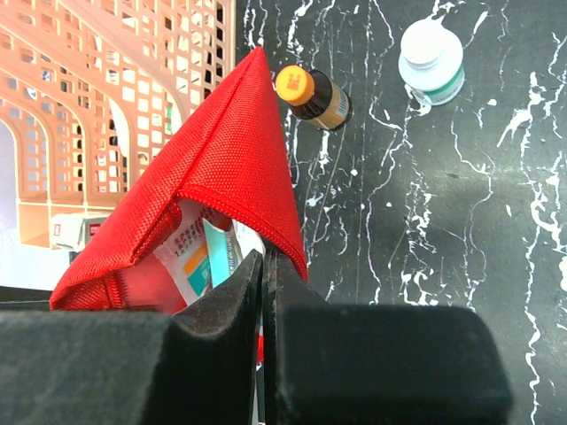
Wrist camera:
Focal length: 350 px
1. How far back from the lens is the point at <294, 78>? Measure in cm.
28.2 cm.
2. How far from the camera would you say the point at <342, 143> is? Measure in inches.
14.4 in.
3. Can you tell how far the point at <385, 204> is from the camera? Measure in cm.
34.9 cm.
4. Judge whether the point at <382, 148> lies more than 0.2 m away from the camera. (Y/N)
Y.
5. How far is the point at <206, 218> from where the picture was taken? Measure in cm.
17.0 cm.
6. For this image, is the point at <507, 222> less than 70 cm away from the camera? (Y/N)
Y.
